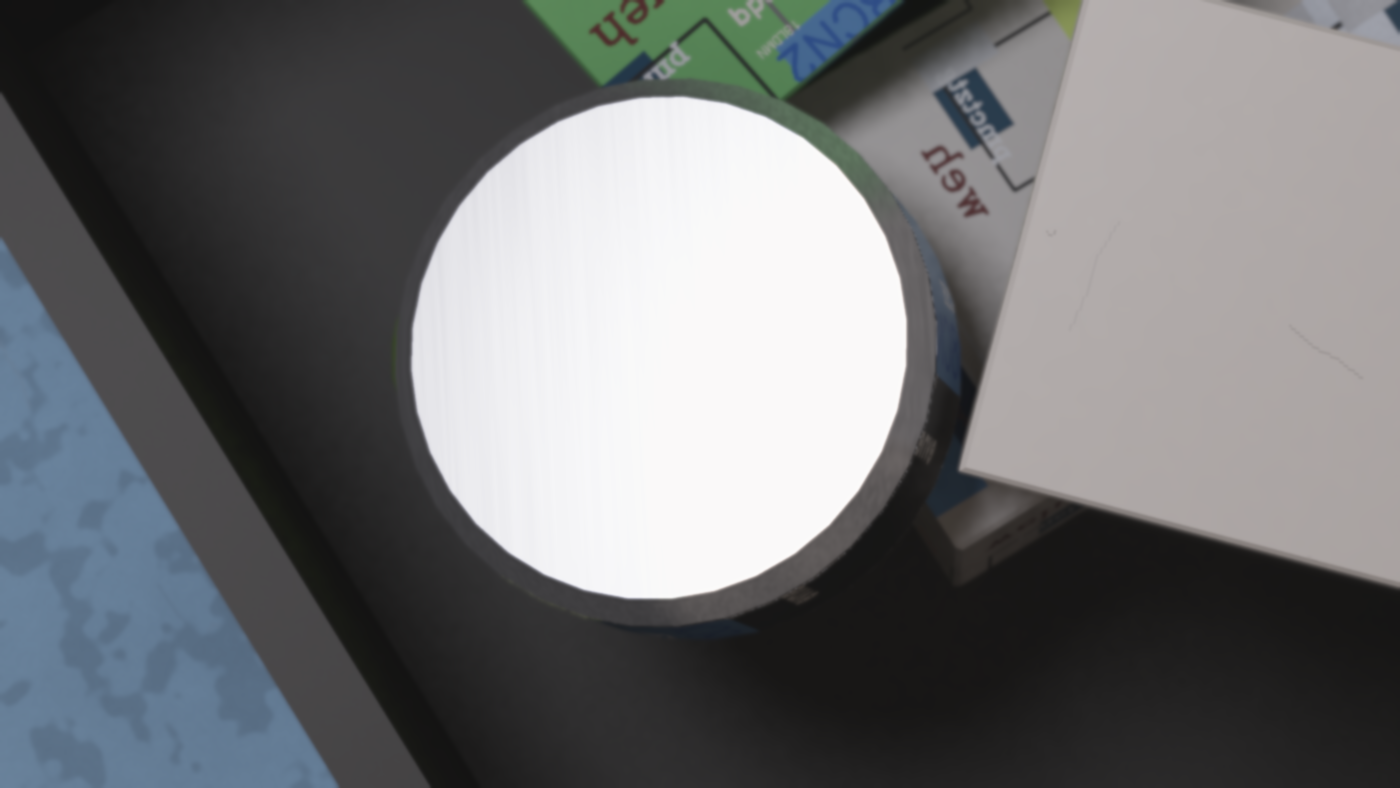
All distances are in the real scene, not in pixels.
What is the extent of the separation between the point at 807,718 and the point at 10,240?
0.713 feet

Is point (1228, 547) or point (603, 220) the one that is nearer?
point (603, 220)

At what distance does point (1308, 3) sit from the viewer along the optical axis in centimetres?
68.3

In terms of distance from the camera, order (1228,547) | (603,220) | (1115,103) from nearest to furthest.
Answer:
(1115,103)
(603,220)
(1228,547)

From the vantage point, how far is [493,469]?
22.98 inches

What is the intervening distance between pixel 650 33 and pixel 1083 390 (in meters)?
0.113

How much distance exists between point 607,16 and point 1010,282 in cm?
10.4

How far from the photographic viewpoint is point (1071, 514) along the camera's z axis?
649 mm

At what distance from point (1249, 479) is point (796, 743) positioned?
0.202m

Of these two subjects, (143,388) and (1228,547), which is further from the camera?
(1228,547)

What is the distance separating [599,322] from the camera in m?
0.583

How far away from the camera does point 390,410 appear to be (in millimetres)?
734

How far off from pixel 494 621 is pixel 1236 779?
144mm

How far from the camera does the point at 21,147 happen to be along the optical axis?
0.571 metres

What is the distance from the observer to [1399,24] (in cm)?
67.8

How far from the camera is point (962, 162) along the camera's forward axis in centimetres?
64.1

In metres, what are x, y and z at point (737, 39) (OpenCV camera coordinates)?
(0.006, -0.057, 0.614)

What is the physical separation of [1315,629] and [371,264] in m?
0.194

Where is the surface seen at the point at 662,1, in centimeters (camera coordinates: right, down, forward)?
(-0.6, -6.3, 61.4)

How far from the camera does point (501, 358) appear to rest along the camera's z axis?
586 millimetres

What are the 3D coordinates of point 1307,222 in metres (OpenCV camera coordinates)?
(0.086, -0.024, 0.538)

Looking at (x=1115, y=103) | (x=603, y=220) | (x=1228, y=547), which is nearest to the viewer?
(x=1115, y=103)

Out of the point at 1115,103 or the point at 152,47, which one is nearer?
the point at 1115,103
